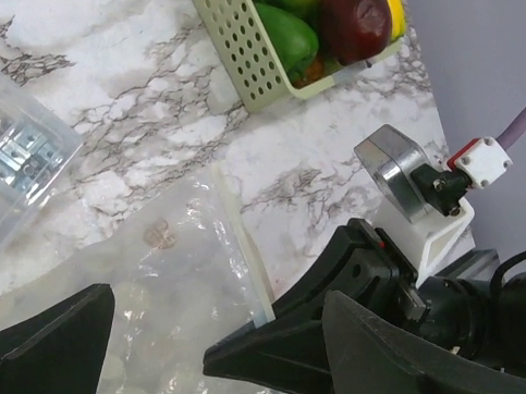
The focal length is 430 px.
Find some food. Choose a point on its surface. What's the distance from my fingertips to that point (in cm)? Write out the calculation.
Where the fingertips would meet: pixel (214, 300), depth ≈ 14.9 cm
Food: pixel (354, 17), depth ≈ 41.3 cm
Forward = object depth - fingertip depth = 41.3 - 14.9 = 26.4 cm
Right of the fingertips ≈ 12.5 cm
Down from the fingertips ≈ -24.2 cm
Distance = √(forward² + right² + down²) = √(26.4² + 12.5² + (-24.2)²) = 37.9 cm
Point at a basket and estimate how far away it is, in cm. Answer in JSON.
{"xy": [223, 2], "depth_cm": 41.6}
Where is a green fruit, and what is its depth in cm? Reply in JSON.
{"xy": [293, 39], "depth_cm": 41.2}
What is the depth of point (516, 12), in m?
0.589
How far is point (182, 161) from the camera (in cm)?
43.6
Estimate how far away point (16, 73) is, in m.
0.360
